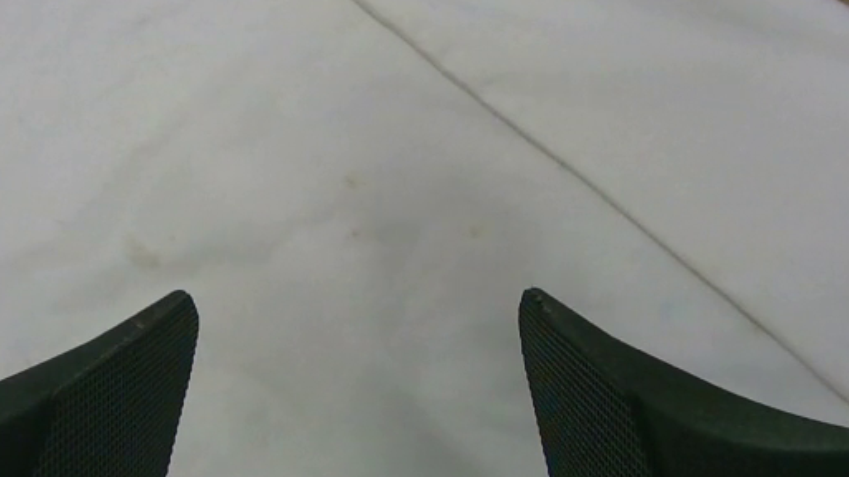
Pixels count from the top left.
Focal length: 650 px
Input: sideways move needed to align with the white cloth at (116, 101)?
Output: 0.11 m left
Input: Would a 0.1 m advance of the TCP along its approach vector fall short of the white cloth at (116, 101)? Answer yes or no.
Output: yes
